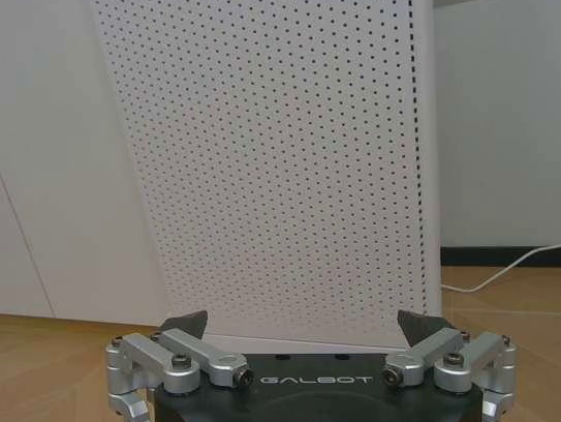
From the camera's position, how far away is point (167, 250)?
31.45 inches

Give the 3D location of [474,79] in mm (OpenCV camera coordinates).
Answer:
(474, -321, 995)

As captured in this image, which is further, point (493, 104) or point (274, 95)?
point (493, 104)

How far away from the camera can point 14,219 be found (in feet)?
3.236

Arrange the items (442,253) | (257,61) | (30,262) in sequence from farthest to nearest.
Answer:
(442,253) → (30,262) → (257,61)

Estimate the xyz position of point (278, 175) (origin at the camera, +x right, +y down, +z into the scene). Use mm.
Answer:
(-3, -58, 671)

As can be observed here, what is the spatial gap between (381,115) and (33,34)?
685 mm

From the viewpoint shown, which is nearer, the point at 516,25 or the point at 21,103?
the point at 21,103

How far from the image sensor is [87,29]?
0.749 metres

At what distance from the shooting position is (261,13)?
1.960 feet

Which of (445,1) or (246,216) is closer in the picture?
(246,216)

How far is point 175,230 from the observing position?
0.776 meters

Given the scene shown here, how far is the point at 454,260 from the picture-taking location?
45.20 inches

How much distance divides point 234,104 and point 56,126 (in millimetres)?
435

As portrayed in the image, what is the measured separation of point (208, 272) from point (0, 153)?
1.891ft

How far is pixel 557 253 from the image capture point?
41.35 inches

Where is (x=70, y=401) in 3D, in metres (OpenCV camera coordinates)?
(-0.446, 0.406, 0.846)

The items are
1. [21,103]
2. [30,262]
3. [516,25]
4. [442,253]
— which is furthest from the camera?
[442,253]

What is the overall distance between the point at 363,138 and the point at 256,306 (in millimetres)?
374

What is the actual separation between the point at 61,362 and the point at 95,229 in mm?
370

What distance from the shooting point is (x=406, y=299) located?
26.26 inches

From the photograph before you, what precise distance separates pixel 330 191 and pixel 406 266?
172 millimetres

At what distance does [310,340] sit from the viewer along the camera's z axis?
75.7 centimetres
